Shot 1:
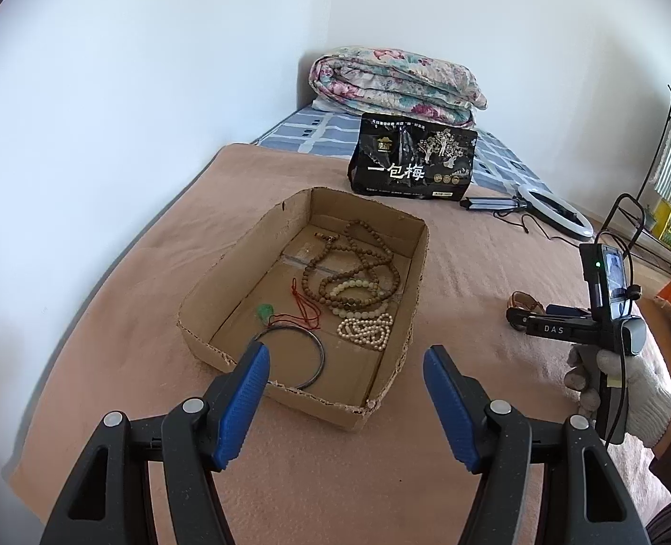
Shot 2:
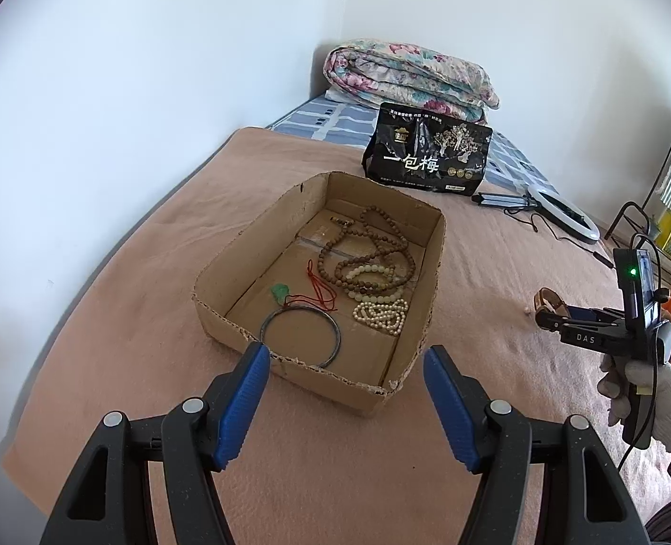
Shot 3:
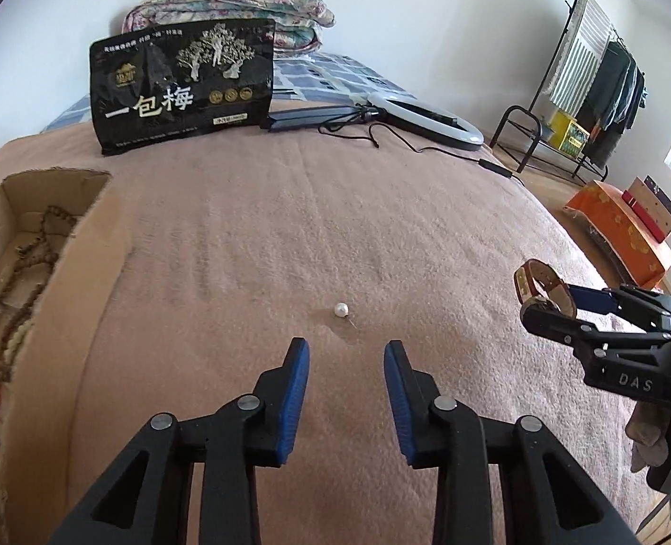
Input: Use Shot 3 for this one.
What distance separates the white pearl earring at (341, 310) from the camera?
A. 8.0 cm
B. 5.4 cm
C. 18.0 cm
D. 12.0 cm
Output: C.
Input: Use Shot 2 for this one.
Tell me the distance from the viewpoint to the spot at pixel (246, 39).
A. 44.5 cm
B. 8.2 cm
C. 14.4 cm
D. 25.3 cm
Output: A.
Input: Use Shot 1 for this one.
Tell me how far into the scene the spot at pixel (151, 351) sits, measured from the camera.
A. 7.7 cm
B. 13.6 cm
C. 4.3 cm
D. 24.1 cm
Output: D.
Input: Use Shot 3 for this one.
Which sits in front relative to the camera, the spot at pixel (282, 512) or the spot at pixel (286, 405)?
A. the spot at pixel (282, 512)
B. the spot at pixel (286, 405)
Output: B.
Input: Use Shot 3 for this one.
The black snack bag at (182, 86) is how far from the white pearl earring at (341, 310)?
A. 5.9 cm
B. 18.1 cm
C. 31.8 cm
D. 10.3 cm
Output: C.
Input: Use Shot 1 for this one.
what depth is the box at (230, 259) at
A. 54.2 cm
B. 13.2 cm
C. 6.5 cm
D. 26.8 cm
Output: D.
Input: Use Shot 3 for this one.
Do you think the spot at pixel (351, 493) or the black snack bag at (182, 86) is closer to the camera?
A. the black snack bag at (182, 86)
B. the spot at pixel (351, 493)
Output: B.
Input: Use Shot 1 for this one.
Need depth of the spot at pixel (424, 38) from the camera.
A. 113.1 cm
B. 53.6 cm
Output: A.
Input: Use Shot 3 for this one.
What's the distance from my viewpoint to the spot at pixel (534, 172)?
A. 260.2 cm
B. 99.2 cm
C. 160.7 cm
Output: C.
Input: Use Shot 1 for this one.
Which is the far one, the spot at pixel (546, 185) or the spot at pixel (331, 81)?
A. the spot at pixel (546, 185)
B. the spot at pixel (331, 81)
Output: B.
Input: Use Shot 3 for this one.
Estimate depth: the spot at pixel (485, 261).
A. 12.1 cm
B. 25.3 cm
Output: B.
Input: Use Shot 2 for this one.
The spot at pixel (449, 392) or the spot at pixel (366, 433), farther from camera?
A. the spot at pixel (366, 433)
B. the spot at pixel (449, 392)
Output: A.
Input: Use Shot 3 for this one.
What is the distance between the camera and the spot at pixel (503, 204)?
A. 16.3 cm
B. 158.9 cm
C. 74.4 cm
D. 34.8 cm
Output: D.
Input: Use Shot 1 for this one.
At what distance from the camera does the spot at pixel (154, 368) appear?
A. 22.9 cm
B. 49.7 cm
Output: A.
